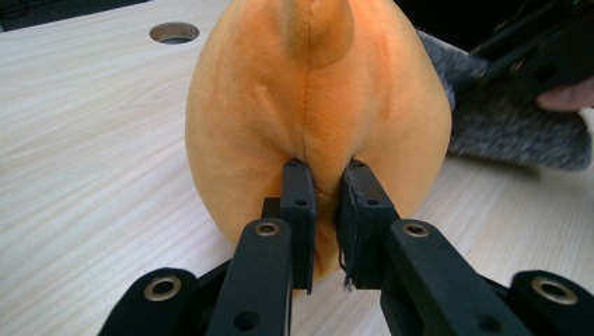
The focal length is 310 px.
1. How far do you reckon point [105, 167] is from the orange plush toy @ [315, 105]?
6.6 in
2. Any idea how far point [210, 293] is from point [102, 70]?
10.6 in
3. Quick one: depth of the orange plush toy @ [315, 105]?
3.5 in
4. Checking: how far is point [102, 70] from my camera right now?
10.2 in
